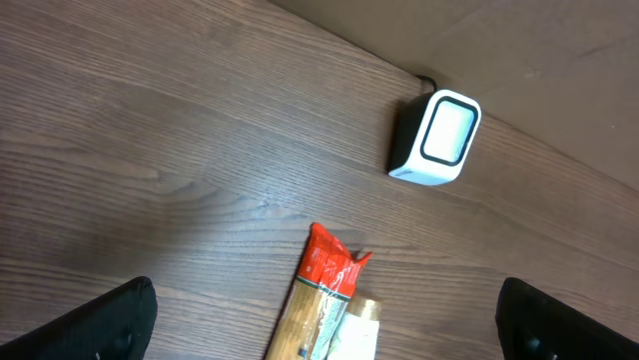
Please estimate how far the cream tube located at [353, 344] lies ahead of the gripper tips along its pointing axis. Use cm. 20.1 centimetres
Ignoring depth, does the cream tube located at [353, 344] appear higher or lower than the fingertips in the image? Lower
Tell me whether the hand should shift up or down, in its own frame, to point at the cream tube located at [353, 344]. Down
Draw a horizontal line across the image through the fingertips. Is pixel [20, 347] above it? No
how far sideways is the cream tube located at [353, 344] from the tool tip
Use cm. Right 4.2 centimetres
